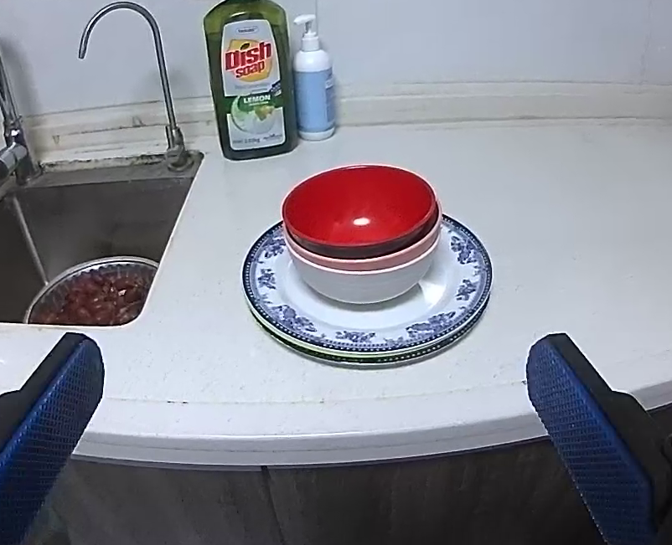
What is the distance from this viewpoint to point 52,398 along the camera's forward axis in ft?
0.279

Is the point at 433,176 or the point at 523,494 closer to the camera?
the point at 523,494

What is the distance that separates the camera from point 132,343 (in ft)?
1.310

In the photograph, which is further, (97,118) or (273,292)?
(97,118)

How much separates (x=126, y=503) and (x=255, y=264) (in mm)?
248

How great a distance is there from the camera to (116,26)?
651mm

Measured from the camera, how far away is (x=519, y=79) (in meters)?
0.738

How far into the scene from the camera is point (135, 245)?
74.1 cm

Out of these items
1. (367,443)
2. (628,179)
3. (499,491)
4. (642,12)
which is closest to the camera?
(367,443)

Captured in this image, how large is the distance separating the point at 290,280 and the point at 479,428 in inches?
7.75

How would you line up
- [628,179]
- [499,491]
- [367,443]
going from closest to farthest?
[367,443] < [499,491] < [628,179]

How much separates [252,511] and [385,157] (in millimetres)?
462

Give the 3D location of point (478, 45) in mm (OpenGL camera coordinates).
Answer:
(221, 337, -703)

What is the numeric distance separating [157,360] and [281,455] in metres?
0.125

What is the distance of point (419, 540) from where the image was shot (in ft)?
1.566

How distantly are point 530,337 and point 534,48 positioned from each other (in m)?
0.534

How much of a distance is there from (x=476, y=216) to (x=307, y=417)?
304 mm

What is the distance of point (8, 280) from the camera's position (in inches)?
25.97

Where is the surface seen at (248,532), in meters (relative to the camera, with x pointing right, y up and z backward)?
(-0.080, -0.252, -0.445)

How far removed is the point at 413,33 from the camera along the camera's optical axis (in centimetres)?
69.0

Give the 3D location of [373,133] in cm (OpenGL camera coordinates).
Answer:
(5.6, 20.2, -73.3)

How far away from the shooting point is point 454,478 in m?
0.384

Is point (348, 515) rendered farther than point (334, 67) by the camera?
No
